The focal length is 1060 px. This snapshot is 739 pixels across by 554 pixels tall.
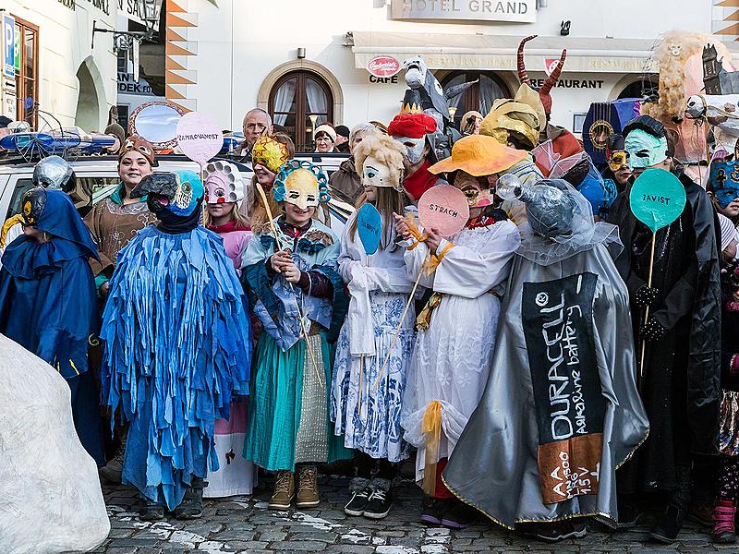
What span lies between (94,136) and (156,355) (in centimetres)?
430

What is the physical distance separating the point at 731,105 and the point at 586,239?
186 cm

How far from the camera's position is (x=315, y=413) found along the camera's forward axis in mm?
5415

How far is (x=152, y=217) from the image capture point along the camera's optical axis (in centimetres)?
607

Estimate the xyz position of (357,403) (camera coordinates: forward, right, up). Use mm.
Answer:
(5254, -62, -632)

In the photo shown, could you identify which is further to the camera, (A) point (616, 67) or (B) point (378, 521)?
(A) point (616, 67)

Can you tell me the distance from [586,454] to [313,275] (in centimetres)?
161

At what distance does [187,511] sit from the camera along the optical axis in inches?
205

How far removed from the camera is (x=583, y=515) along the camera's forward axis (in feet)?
15.7

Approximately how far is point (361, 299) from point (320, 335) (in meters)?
0.36

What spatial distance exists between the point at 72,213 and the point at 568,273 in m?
2.50

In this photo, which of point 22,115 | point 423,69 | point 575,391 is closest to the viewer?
point 575,391

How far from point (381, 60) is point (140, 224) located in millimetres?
11733

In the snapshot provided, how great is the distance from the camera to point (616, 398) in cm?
478

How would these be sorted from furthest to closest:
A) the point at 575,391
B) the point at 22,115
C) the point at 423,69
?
the point at 22,115
the point at 423,69
the point at 575,391

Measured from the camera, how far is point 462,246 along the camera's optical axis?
511cm

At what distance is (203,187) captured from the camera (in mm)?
5422

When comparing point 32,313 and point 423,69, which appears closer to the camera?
point 32,313

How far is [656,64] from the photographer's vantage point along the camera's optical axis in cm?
690

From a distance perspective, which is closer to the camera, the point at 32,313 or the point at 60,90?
the point at 32,313

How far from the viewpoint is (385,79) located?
58.7 feet

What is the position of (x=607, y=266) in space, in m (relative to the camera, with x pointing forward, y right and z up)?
(4.87, 1.10, 0.05)

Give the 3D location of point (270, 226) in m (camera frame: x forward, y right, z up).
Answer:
(5.53, -0.52, 0.26)
